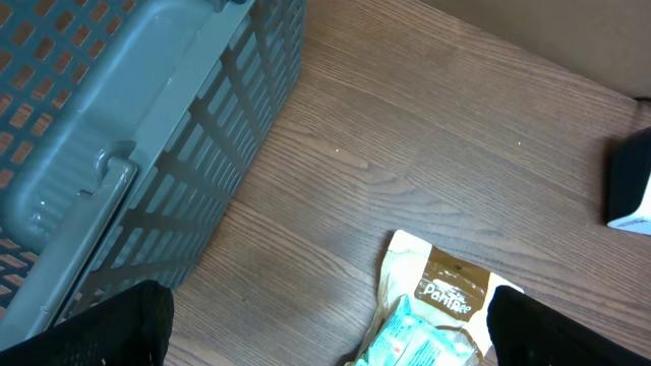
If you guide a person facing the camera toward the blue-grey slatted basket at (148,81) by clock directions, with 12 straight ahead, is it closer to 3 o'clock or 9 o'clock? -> 3 o'clock
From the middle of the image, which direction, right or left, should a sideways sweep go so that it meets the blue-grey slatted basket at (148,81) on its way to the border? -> left
